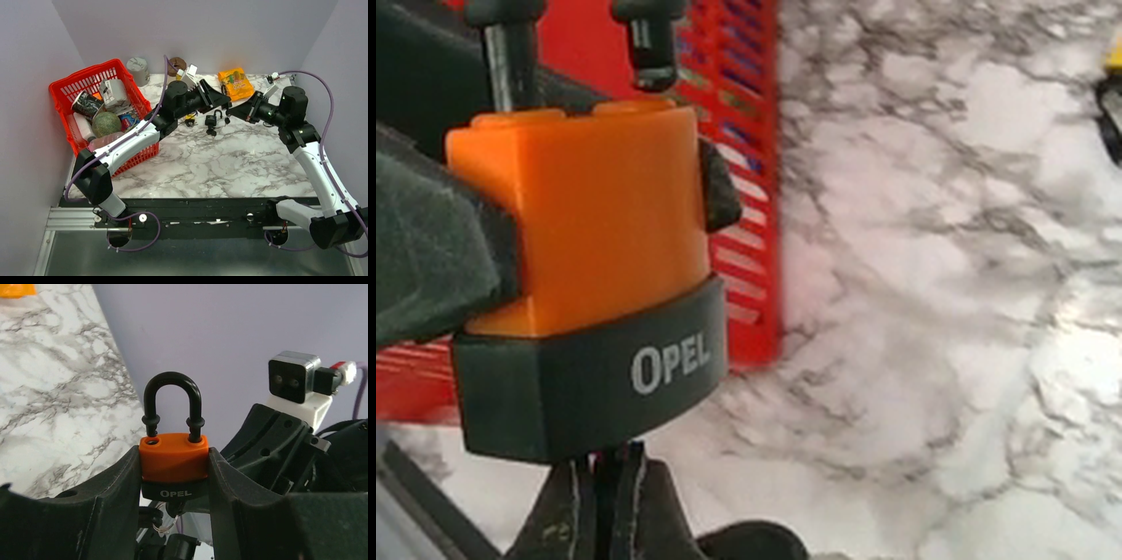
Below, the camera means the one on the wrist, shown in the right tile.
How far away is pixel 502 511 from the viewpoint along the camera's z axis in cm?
70.4

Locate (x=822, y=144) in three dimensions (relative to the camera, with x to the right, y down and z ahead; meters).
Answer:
(0.040, -0.074, 0.584)

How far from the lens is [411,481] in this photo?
2.624 feet

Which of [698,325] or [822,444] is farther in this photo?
[822,444]

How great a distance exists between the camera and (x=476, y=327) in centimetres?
12.9

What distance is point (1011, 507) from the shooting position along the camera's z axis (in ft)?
1.477

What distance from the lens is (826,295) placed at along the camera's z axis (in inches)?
21.85

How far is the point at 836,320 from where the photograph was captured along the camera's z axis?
0.545 m

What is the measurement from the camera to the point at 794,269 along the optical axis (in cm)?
57.5

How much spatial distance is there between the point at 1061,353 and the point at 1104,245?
0.161 feet

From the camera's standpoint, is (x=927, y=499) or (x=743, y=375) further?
(x=743, y=375)

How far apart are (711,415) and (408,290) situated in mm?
470

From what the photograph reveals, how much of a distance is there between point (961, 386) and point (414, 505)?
485mm

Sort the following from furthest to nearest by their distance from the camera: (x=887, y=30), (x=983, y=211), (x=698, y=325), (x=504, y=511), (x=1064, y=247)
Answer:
(x=504, y=511) → (x=887, y=30) → (x=983, y=211) → (x=1064, y=247) → (x=698, y=325)

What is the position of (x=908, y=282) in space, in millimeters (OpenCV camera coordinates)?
(77, 2, 520)

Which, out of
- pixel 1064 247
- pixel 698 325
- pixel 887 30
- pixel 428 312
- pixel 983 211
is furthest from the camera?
pixel 887 30

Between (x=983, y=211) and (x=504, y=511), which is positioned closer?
(x=983, y=211)

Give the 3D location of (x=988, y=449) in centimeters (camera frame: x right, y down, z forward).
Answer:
(10.5, 7.5, 46.6)

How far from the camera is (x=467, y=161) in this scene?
12.4 centimetres

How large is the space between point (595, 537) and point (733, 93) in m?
0.479

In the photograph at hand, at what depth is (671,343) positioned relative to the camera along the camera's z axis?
0.456 ft

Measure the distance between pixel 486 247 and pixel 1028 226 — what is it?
39.7cm

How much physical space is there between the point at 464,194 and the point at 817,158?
47.4cm
